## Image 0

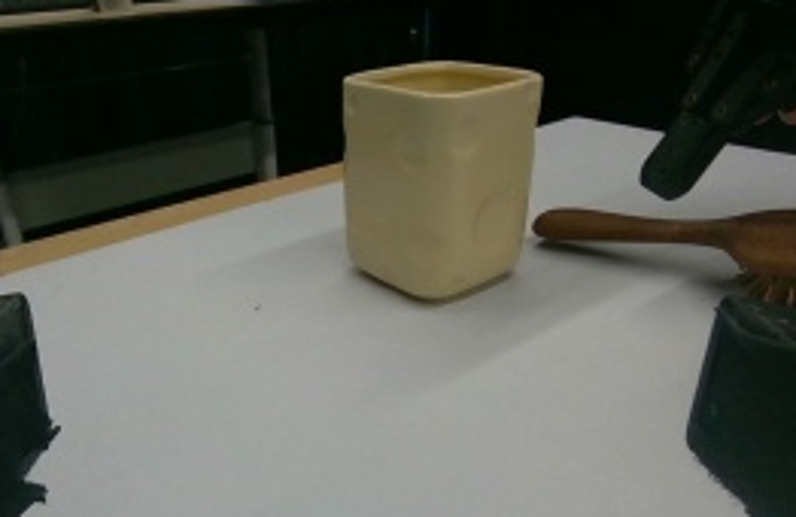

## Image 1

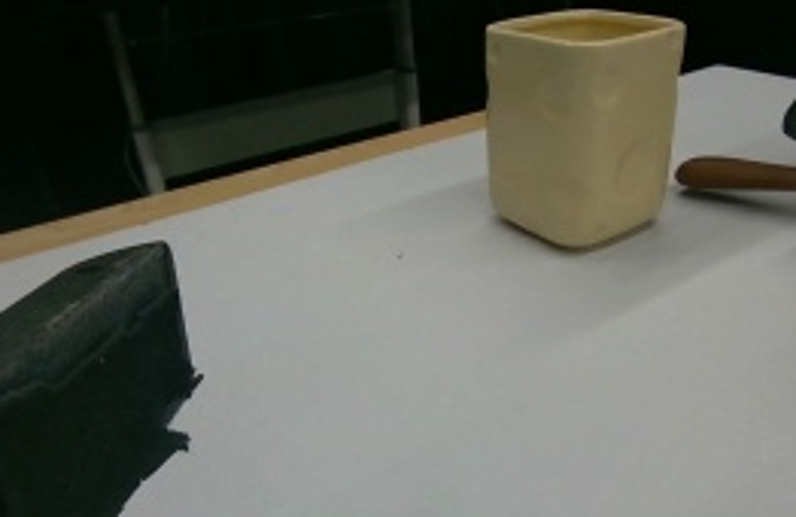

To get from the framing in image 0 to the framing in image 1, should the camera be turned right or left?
Left
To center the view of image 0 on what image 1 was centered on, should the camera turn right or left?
Left
